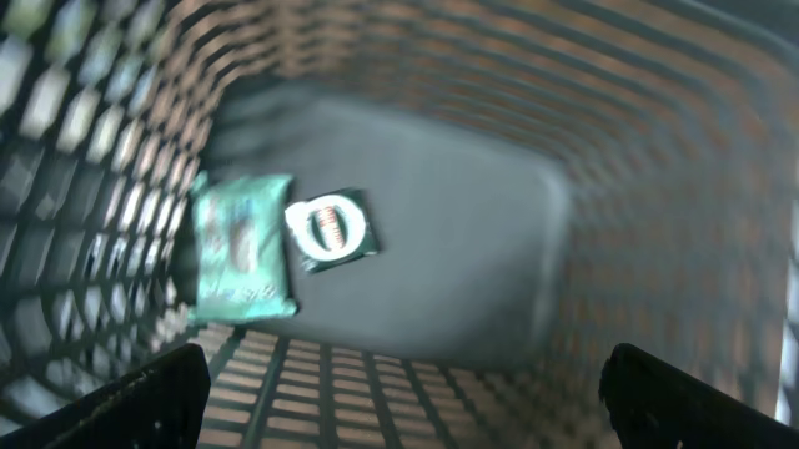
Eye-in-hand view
Prompt: sideways offset the green packet at column 237, row 211 vs gripper
Tell me briefly.
Response: For the green packet at column 237, row 211: 136 mm left.

Prompt: How much farther forward along the gripper's pointing direction is the green packet at column 237, row 211 than the fingertips? Tell me briefly.
Response: Roughly 234 mm.

